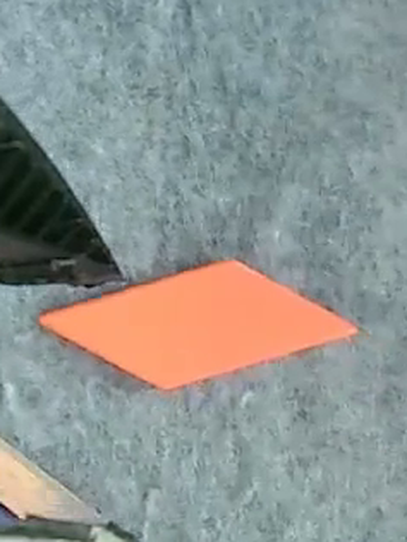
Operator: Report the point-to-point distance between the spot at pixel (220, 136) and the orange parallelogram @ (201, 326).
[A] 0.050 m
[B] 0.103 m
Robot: A
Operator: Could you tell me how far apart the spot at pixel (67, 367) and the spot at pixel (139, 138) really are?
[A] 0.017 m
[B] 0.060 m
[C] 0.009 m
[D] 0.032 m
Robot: B
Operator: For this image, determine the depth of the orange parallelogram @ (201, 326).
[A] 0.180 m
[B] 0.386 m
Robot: A
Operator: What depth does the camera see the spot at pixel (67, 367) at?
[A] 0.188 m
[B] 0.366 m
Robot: A
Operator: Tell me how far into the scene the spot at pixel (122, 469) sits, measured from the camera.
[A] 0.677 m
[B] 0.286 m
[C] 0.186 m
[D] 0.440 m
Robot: C
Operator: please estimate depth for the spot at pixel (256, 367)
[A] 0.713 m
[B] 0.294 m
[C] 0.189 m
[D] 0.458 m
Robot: C
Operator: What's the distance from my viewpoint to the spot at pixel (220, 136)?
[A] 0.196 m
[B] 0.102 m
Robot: A
